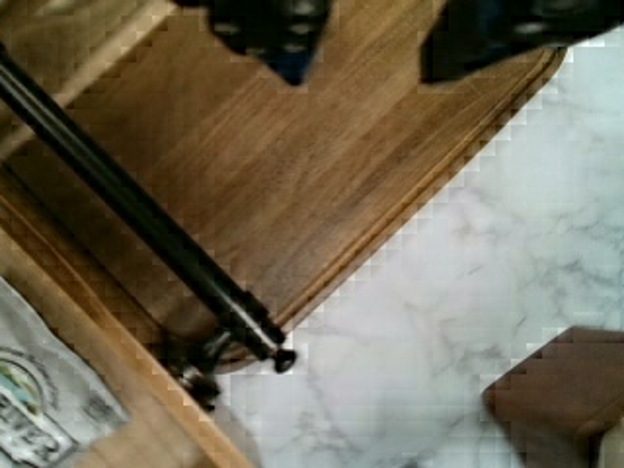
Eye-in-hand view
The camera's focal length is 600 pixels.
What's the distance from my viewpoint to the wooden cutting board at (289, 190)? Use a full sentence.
Along the camera's viewing axis, the wooden cutting board at (289, 190) is 421 millimeters out.
